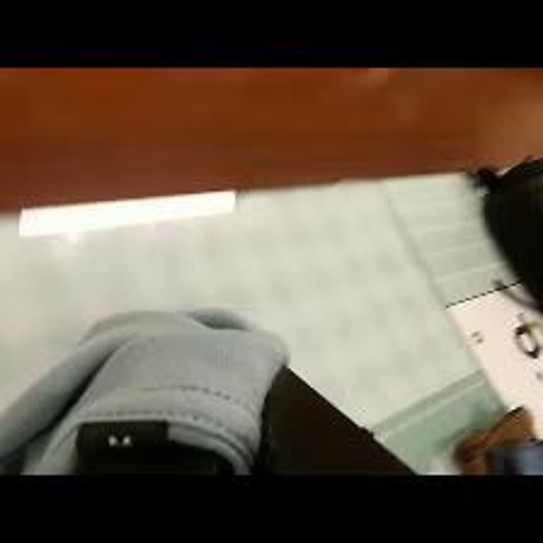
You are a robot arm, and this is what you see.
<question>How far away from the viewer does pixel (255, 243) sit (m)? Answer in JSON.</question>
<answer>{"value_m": 0.802}</answer>
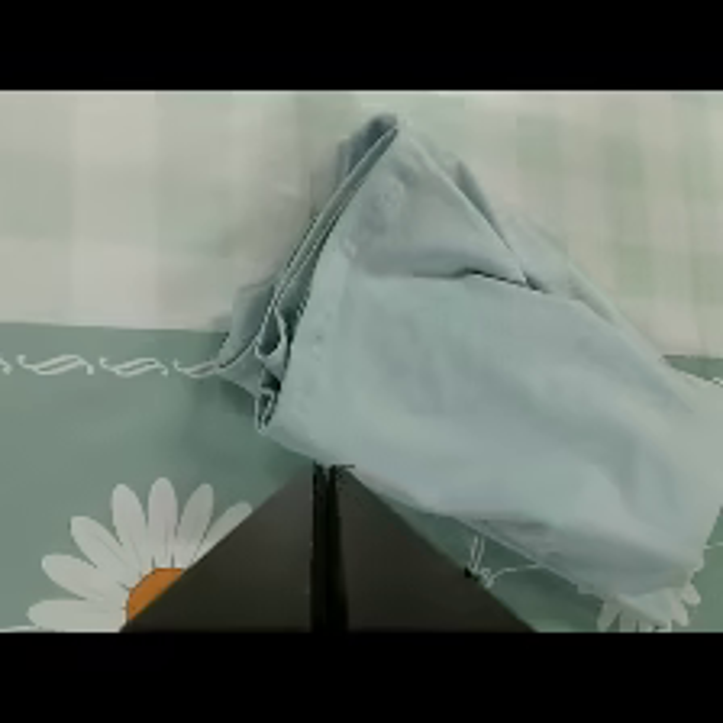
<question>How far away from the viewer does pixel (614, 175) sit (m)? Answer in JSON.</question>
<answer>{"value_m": 0.532}</answer>
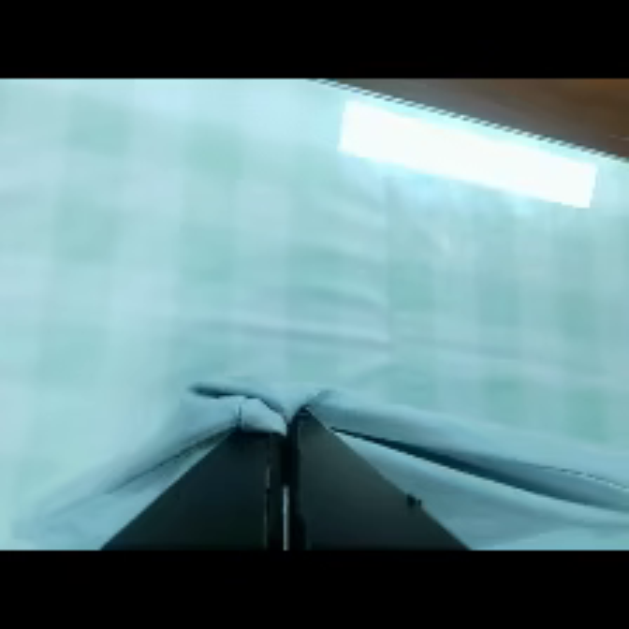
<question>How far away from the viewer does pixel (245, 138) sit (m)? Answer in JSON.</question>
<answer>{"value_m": 0.472}</answer>
